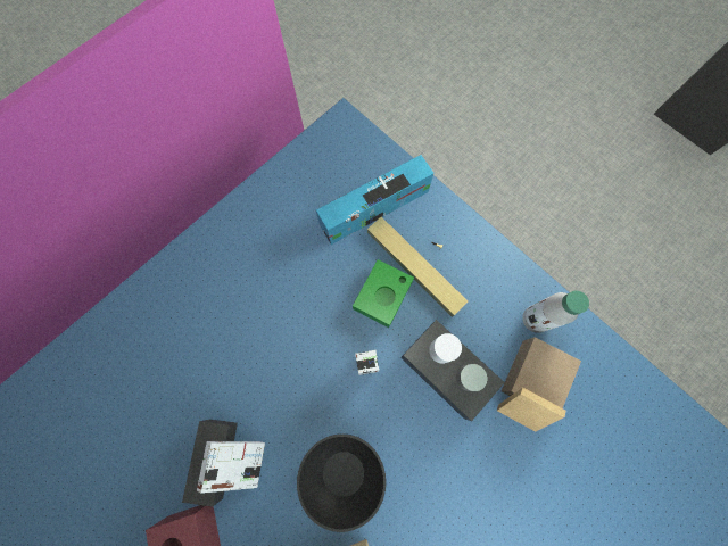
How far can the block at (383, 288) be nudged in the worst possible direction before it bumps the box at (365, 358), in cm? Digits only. 5
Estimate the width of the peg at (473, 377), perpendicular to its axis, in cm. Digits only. 4
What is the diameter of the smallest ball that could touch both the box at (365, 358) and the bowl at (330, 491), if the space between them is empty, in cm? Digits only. 8
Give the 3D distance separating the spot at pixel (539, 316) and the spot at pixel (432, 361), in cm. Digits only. 17
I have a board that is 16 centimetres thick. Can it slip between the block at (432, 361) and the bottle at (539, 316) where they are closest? No.
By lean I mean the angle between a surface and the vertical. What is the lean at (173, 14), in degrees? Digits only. 0
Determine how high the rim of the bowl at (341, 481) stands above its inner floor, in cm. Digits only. 5
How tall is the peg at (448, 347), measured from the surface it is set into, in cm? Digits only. 5
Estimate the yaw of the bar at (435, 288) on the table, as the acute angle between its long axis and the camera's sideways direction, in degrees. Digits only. 47
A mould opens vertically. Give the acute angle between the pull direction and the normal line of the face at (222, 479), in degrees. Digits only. 48
